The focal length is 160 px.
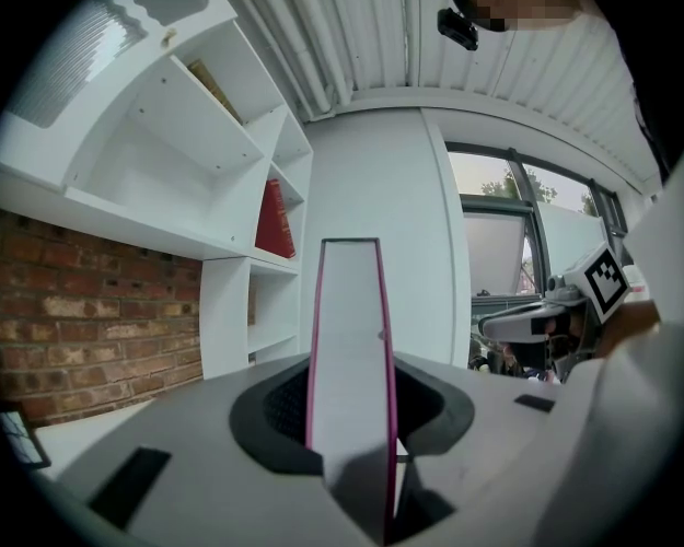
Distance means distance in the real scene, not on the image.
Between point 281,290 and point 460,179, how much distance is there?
1710 millimetres

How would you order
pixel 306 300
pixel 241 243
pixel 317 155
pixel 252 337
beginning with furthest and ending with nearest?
pixel 317 155 > pixel 306 300 > pixel 252 337 > pixel 241 243

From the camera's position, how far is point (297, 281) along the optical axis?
0.662 metres

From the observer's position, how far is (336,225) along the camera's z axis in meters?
1.017

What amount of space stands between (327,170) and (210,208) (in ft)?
2.920

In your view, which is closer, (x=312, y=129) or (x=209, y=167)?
(x=209, y=167)

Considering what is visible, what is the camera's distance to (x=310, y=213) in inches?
42.26

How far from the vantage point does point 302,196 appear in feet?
2.269

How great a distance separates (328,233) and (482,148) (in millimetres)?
1829

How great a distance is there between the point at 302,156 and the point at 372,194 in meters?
0.479

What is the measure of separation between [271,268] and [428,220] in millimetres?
894

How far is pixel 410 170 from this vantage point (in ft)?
3.151

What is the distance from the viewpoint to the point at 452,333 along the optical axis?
0.800m

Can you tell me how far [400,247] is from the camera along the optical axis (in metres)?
0.918

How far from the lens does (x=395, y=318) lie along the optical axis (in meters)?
0.874

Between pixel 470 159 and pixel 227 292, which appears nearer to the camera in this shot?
pixel 227 292

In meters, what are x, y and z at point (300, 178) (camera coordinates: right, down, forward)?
(-0.206, -0.464, 0.737)

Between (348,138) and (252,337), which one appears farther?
(348,138)

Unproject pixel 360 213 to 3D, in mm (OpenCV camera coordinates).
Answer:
(114, -372, 991)

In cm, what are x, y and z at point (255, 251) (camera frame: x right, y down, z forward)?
(-24.3, -6.3, 43.6)

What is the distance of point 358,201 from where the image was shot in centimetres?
100.4

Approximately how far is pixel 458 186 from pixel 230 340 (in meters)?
1.829

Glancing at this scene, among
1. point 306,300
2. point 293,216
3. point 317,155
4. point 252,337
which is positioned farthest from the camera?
point 317,155
